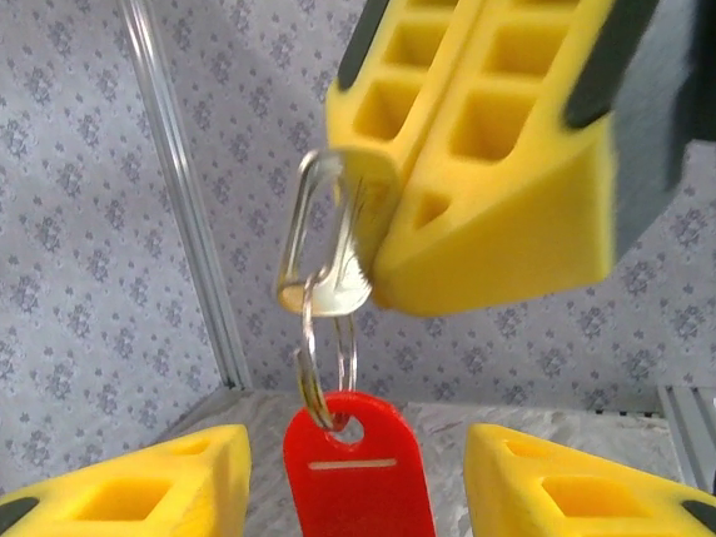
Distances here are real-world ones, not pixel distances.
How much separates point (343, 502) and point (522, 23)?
0.091 meters

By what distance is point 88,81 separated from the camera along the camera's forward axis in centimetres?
72.6

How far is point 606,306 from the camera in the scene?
2.259 ft

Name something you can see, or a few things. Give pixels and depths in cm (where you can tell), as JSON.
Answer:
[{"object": "keyring", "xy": [326, 361]}, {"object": "key", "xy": [346, 249], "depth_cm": 7.3}]

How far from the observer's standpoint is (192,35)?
78.8 cm

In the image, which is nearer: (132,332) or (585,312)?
(585,312)

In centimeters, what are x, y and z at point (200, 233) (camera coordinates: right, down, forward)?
(-28.8, -6.4, 89.5)

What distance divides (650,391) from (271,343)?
2.071 feet

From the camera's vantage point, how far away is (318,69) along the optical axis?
28.81 inches

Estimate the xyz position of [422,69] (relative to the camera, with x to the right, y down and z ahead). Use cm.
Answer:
(1.1, -3.5, 8.7)

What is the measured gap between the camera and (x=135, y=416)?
0.775 m

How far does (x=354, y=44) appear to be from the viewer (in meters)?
0.091

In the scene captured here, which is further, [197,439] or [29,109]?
[29,109]

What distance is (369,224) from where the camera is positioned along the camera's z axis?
0.077 m

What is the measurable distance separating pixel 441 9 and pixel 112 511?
96 mm

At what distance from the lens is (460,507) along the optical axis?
1.794 feet

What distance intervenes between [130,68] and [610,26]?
2.938 feet

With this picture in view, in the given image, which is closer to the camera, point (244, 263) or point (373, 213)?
point (373, 213)
